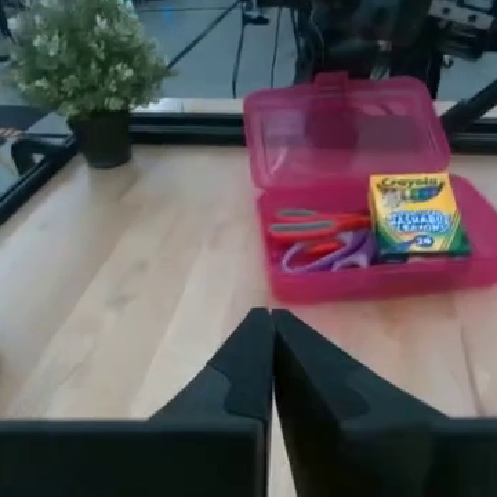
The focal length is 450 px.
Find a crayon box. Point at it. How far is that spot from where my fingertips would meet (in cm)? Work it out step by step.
Where the fingertips would meet: pixel (272, 330), depth: about 11.0 cm
Crayon box: pixel (417, 217), depth: about 39.0 cm
Forward = object depth - fingertip depth = 39.0 - 11.0 = 28.0 cm
Right of the fingertips: about 15.3 cm
Down from the fingertips: about -5.0 cm
Distance = sqrt(forward^2 + right^2 + down^2) = sqrt(28.0^2 + 15.3^2 + (-5.0)^2) = 32.3 cm
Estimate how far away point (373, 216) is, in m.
0.413
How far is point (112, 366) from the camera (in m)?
0.351
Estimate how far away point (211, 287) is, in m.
0.413
